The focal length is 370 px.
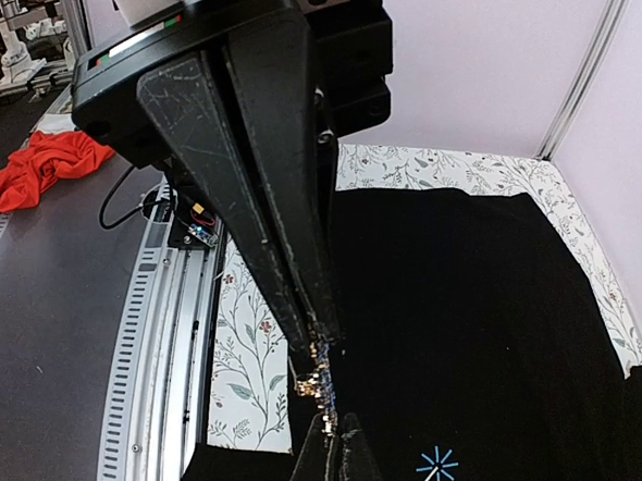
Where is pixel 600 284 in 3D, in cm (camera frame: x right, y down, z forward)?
(50.9, 8.2, 54.1)

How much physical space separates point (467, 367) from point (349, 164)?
0.416m

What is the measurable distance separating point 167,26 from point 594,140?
2.731ft

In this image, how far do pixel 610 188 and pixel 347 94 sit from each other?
0.733 metres

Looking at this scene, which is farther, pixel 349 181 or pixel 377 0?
pixel 349 181

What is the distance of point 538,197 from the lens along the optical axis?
666 mm

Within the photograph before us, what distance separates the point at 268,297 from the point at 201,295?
45.1 cm

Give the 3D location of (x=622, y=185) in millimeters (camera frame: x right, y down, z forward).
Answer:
(582, -105, 545)

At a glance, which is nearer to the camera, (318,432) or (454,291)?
(318,432)

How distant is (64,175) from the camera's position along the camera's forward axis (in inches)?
23.67

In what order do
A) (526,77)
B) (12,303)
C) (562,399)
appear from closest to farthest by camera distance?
1. (562,399)
2. (12,303)
3. (526,77)

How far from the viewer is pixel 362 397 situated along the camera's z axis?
0.424 meters

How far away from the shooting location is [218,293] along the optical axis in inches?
19.89

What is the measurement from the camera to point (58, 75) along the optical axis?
0.885 m

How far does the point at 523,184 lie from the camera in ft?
2.248

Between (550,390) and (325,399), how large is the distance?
0.497 m

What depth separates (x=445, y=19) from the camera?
0.551m

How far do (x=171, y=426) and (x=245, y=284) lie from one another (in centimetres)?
22.1

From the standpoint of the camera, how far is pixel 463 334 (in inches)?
18.86

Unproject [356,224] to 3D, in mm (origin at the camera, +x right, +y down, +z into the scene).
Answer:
(56, -25, 588)

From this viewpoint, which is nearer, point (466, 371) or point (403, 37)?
point (466, 371)

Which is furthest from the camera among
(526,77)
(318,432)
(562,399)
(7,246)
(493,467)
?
(526,77)

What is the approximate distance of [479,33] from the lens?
0.568 m
